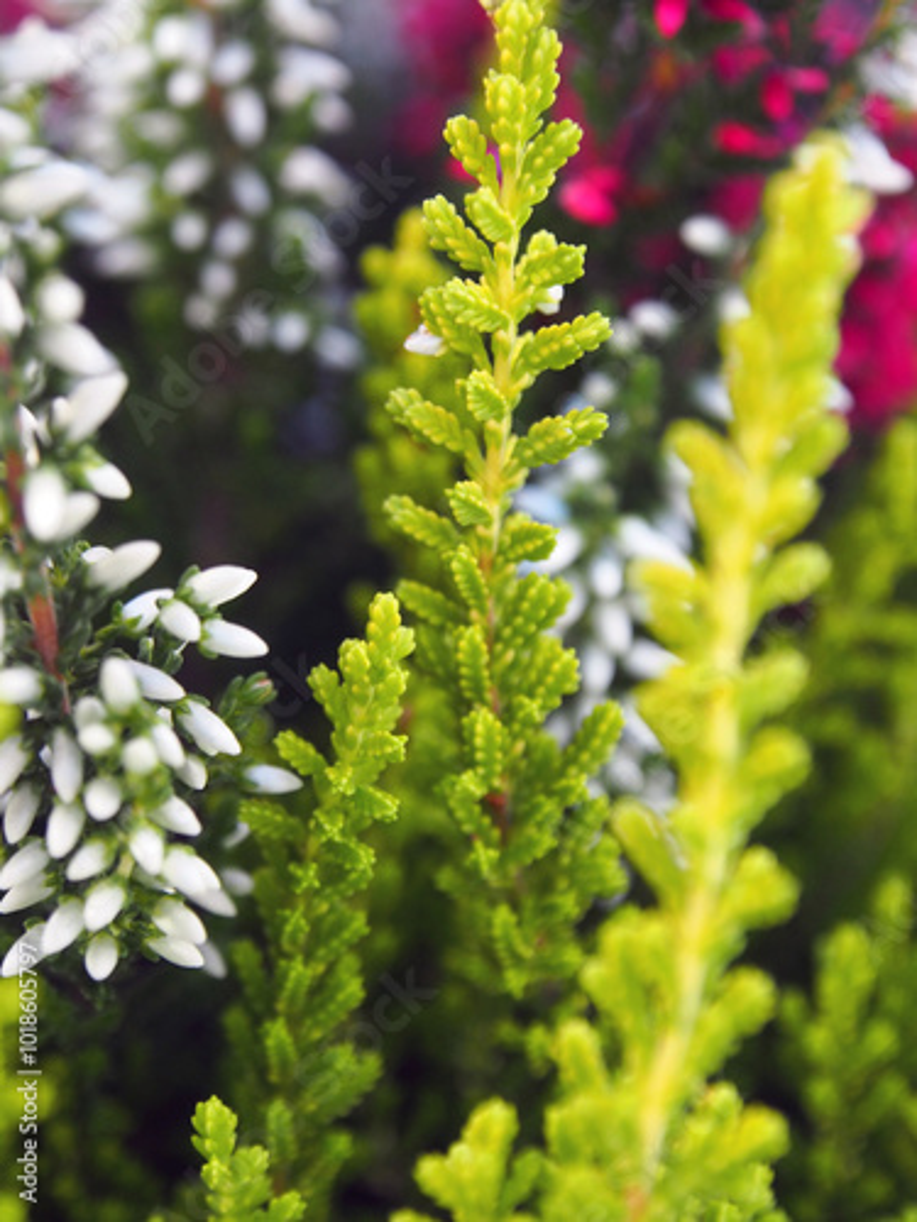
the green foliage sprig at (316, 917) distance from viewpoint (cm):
13.7
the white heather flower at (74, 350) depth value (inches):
5.1
